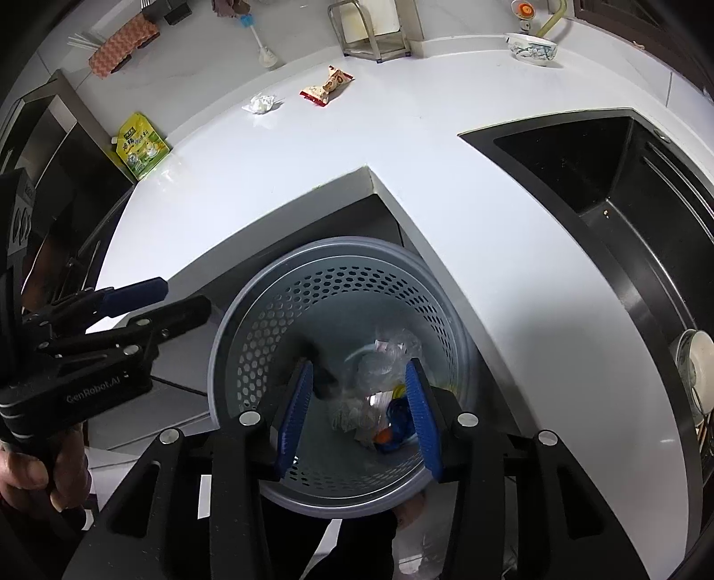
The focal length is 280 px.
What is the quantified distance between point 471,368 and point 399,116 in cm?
27.3

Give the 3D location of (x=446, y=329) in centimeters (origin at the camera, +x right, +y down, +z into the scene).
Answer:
(8.0, 2.3, 24.3)

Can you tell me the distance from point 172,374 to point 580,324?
57.3 cm

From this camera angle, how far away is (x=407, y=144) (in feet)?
0.741

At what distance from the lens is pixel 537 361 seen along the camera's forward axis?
0.120 meters

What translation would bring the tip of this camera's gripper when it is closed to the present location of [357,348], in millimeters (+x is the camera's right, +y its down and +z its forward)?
(-4, 42, 353)

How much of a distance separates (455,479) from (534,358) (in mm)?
89

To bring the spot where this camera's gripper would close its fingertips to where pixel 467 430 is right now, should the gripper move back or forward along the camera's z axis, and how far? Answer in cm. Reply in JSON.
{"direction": "back", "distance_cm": 5.8}

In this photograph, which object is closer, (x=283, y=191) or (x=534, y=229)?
(x=534, y=229)

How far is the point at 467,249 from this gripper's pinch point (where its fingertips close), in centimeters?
10.2

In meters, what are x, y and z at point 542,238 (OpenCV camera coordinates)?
(0.122, -0.044, 0.148)

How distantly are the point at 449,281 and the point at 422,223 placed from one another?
4.5 cm

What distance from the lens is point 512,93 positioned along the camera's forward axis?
243mm

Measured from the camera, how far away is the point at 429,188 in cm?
19.2

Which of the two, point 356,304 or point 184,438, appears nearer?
point 184,438

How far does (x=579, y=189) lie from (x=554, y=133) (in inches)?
6.08

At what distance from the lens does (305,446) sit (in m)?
0.320

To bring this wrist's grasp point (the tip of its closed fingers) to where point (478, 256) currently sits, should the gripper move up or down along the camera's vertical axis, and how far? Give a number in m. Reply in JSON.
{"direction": "up", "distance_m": 0.066}

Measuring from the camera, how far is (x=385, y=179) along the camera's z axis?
0.209m

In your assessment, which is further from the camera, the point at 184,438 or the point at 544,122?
the point at 544,122

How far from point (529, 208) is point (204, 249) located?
287 millimetres

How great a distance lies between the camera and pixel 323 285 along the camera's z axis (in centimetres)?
33.2

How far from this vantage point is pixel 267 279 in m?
0.291

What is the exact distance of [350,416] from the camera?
16.71 inches

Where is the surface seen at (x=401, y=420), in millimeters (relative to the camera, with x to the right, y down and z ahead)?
(66, 176, 388)

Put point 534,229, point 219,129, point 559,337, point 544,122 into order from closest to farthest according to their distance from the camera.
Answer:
point 559,337
point 534,229
point 544,122
point 219,129

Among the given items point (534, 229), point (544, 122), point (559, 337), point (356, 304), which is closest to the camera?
point (559, 337)
